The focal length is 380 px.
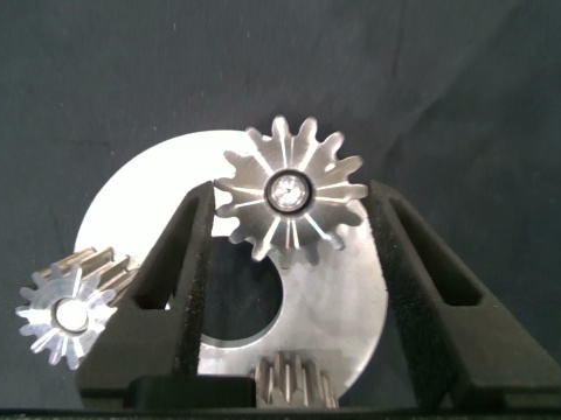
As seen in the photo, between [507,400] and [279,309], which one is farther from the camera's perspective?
[279,309]

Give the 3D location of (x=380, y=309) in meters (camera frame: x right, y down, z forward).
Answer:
(0.040, 0.040, 0.156)

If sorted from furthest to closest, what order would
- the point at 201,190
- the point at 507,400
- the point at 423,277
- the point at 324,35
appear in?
the point at 324,35
the point at 201,190
the point at 423,277
the point at 507,400

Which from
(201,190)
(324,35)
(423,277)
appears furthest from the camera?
(324,35)

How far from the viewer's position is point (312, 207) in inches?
4.57

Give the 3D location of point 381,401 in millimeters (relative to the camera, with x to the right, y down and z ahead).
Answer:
(45, 87, 173)

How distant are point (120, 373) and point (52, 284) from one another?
9.5 centimetres

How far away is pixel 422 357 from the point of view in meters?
0.084

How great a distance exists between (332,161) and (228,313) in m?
0.090

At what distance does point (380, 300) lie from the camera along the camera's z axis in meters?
0.155

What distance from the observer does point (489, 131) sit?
6.19 inches

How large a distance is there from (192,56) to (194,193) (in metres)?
0.075

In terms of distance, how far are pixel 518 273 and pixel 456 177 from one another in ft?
0.160

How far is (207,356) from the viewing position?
16.5 centimetres

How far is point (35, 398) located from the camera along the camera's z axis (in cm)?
17.7

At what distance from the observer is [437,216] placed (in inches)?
6.37

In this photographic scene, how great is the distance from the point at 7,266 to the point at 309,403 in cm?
14.8

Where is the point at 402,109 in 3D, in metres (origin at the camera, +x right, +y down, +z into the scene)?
(0.049, -0.041, 0.156)

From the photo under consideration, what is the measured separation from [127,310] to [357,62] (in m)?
0.129

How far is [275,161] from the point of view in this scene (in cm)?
11.5

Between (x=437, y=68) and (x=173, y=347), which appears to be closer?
(x=173, y=347)

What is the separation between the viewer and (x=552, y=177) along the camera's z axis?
0.523ft

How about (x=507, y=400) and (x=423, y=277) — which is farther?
(x=423, y=277)
